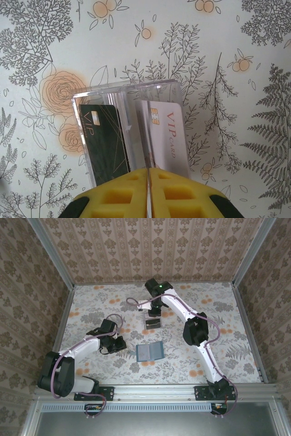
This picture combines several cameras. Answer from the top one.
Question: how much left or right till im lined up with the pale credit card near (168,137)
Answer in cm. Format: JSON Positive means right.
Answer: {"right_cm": 1.3}

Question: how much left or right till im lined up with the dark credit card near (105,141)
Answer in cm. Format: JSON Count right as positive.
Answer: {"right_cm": -3.2}

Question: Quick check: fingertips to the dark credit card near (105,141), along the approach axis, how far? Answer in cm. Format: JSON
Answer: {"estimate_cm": 4.0}

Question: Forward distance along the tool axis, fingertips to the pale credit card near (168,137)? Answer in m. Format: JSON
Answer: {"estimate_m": 0.026}

